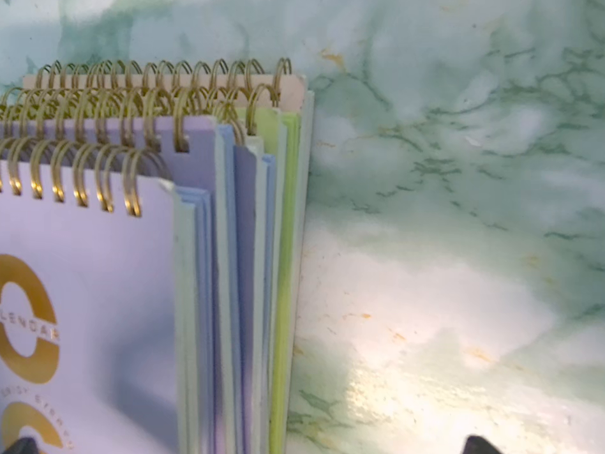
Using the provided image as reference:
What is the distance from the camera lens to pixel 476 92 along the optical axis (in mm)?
138

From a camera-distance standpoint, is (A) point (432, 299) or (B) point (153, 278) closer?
(B) point (153, 278)

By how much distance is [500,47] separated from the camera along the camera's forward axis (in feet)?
0.441

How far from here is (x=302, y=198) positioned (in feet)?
0.511

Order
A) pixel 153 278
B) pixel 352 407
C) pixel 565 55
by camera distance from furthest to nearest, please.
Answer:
pixel 352 407 > pixel 565 55 > pixel 153 278

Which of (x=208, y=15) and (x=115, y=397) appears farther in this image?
(x=208, y=15)

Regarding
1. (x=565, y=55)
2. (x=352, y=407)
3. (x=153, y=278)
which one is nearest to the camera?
(x=153, y=278)

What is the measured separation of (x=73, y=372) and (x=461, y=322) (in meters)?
0.118

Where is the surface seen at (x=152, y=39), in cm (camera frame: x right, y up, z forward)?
(-6.5, 7.5, 17.4)

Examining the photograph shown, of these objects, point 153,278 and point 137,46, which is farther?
point 137,46

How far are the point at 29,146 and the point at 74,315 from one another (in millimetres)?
45

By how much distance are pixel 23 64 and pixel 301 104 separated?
162mm

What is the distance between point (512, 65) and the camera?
134 mm

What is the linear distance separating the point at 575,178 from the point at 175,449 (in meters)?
0.127

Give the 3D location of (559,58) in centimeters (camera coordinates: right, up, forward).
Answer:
(6.9, 4.4, 13.0)

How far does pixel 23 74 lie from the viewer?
204mm

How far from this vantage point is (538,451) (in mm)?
145

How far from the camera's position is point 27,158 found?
105 millimetres

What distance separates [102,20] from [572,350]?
0.697 ft

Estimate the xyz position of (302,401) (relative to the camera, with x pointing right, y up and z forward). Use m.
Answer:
(-0.001, -0.063, 0.171)

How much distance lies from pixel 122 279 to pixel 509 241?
11.2 cm

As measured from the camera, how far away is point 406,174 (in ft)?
0.483

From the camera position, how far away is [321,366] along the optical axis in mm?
166
